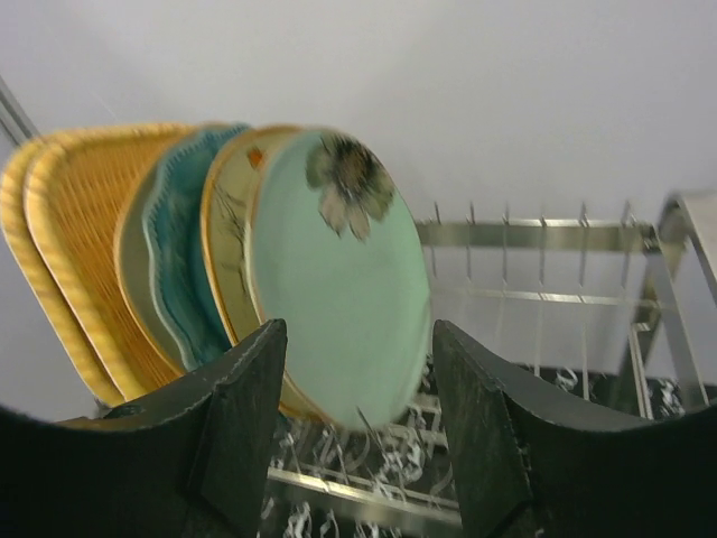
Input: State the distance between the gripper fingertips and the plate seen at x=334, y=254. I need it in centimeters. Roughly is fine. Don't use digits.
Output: fourteen centimetres
